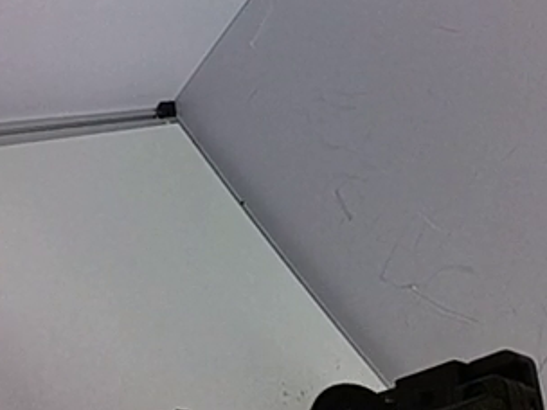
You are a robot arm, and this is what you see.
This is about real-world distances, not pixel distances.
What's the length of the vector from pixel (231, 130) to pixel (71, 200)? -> 29.3 cm
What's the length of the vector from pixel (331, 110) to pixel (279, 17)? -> 15.3 cm
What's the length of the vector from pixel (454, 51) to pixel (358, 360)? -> 41.6 cm
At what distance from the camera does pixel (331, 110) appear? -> 79.6 cm
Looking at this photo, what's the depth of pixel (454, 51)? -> 68.8 cm
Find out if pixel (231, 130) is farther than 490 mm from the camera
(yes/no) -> Yes
